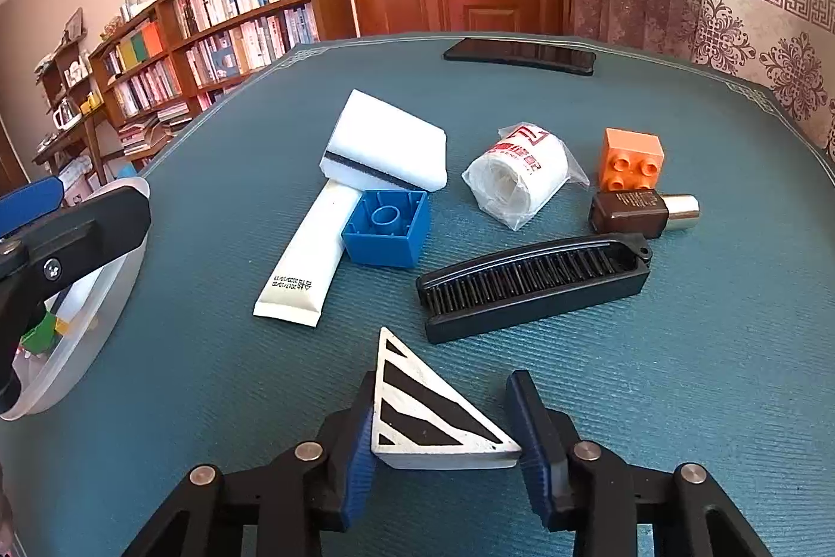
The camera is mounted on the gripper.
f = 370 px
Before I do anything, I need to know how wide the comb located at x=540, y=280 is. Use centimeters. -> 3 cm
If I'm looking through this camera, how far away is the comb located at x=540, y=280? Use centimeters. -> 14 cm
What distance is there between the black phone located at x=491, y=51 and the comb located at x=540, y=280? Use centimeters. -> 33 cm
